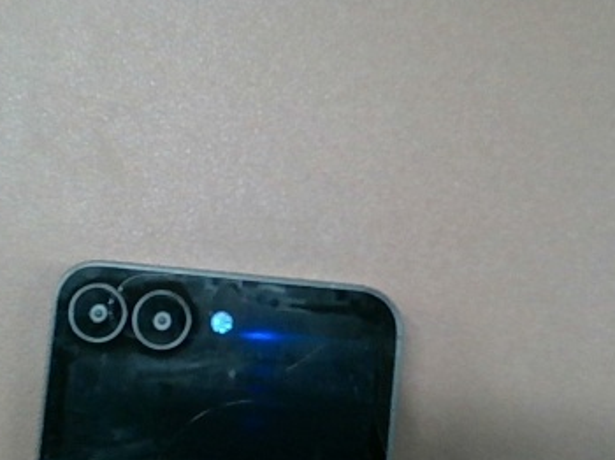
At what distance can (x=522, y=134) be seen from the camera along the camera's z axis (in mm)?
159

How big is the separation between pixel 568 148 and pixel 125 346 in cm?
10.8

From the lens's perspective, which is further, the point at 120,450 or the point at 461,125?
the point at 461,125

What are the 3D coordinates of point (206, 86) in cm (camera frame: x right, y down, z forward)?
(-2.4, -3.3, 15.8)

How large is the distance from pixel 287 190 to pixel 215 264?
0.077 ft

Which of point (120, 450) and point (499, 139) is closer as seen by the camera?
point (120, 450)

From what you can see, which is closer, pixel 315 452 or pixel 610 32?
pixel 315 452

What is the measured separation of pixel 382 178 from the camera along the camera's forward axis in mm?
157

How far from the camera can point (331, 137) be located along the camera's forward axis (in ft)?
0.516

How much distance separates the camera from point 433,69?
160 millimetres

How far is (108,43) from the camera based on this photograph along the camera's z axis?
0.158m

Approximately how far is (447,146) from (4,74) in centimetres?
10.4

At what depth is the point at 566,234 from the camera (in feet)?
0.513

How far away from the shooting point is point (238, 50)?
0.522 feet

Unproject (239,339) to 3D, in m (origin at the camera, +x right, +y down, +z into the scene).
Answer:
(-0.014, 0.023, 0.142)

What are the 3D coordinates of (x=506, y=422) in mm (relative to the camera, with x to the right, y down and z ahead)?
(44, 43, 152)

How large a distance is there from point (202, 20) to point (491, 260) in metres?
0.086

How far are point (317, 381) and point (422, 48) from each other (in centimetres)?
7.9

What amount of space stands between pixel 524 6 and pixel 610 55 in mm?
22

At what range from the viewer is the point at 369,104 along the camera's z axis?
15.8 centimetres

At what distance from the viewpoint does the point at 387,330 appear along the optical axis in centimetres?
14.4
